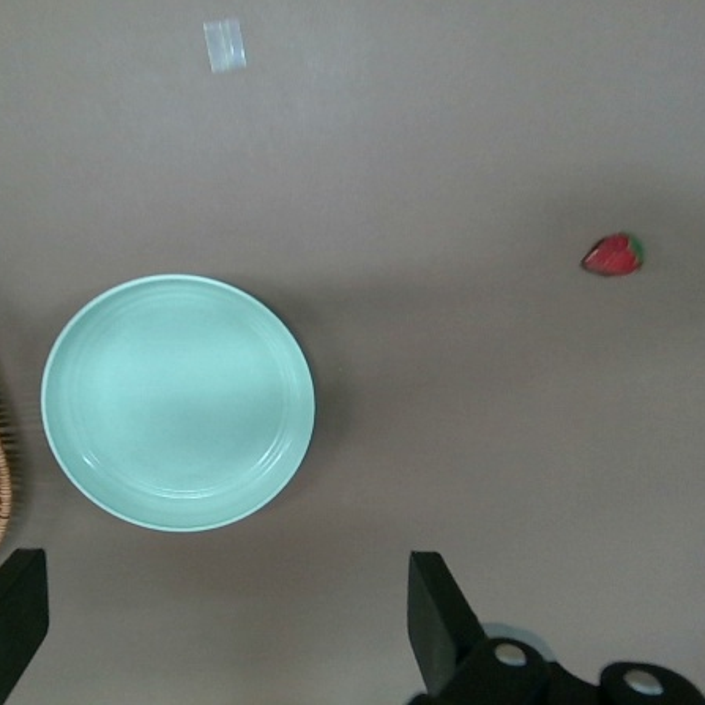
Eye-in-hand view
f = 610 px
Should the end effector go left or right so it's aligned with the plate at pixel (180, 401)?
left
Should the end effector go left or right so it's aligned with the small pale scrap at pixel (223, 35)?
left
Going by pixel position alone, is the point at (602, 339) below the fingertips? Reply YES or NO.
NO
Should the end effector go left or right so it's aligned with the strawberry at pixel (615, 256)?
right
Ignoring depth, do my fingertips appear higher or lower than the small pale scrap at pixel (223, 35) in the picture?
lower
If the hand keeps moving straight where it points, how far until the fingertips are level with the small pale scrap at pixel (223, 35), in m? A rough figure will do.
approx. 0.27m
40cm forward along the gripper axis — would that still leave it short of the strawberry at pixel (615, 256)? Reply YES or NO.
NO
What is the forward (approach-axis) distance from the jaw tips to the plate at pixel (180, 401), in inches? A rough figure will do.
approx. 12in
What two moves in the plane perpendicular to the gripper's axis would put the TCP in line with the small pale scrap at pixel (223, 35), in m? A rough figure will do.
left by 0.02m; up by 0.24m
